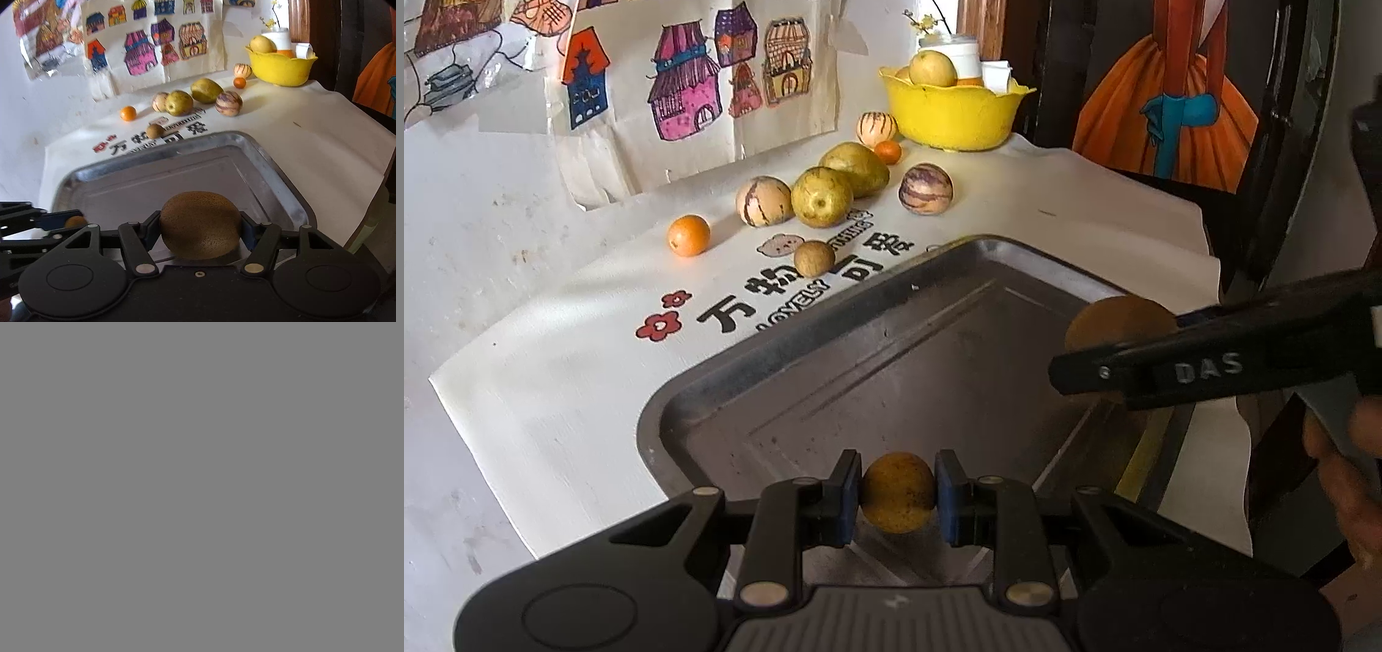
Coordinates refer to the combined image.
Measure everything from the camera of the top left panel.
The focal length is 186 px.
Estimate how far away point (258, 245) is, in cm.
7.2
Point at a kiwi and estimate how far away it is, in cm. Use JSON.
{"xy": [200, 224], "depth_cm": 11.1}
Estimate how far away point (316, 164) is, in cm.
23.0
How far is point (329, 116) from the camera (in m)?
0.318
